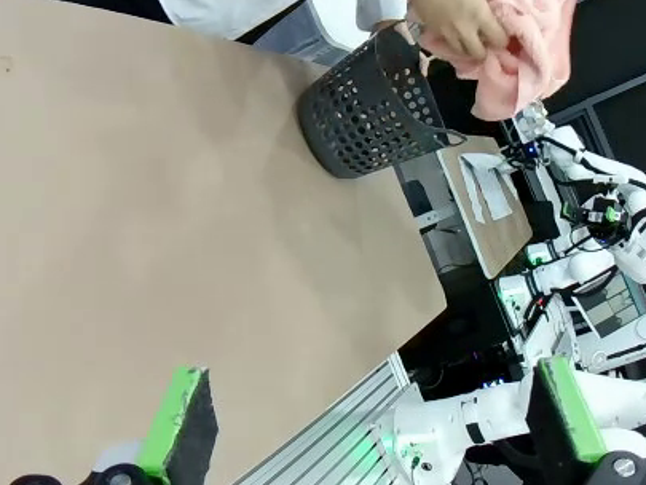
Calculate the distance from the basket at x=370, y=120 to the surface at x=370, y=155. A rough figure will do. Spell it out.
Eighty millimetres
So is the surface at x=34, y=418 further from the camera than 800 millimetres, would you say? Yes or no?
No
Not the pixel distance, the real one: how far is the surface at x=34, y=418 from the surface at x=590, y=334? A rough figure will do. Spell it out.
Three thousand two hundred sixty-six millimetres
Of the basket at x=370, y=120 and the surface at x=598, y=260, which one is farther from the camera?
The surface at x=598, y=260
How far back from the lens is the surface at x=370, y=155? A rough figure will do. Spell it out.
Nine hundred ninety-five millimetres
